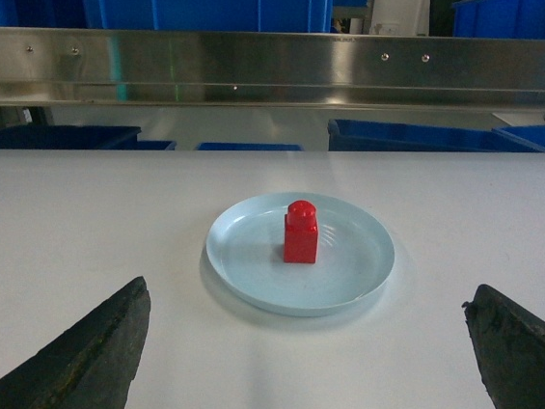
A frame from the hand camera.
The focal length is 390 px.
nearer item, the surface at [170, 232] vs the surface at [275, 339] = The surface at [275, 339]
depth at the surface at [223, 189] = 498 mm
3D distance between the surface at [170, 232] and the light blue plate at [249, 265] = 103 mm
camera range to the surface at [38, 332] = 300 mm
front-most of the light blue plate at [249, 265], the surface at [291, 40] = The light blue plate at [249, 265]
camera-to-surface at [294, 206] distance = 355 mm
